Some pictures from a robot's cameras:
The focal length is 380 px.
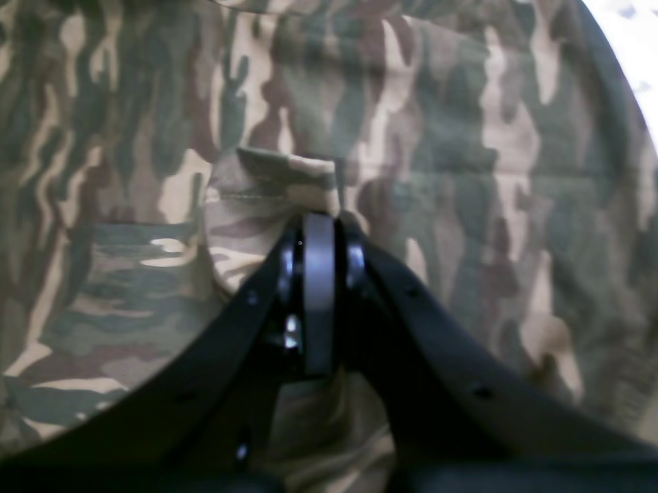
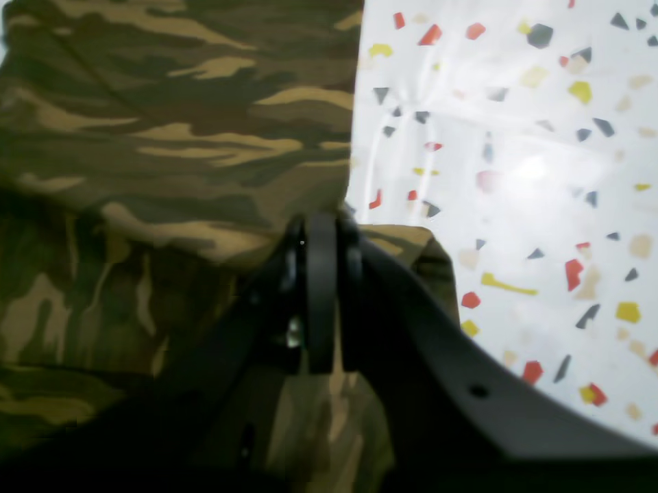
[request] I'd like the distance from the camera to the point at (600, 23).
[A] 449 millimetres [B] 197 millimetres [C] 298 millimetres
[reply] [B]
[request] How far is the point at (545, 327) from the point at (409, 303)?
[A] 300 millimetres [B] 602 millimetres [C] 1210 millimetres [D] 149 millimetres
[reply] [D]
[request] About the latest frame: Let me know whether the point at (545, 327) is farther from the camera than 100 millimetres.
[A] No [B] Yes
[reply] [B]
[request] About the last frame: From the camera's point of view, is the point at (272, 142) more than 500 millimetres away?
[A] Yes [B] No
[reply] [B]
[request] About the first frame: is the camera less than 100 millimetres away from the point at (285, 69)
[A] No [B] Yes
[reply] [A]
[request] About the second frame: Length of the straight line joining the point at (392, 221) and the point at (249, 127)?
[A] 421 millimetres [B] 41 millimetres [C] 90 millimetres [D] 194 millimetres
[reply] [C]
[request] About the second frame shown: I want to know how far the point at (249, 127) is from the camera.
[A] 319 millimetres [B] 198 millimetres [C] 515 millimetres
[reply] [B]
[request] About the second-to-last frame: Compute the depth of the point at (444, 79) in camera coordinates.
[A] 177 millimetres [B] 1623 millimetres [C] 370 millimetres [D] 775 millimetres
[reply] [A]
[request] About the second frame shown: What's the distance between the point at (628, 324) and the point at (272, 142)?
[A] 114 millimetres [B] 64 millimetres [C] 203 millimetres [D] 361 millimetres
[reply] [C]
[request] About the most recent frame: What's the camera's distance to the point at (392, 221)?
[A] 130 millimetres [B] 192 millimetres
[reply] [B]
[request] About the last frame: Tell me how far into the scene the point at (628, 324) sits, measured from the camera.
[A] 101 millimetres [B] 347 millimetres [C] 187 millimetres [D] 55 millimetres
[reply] [C]
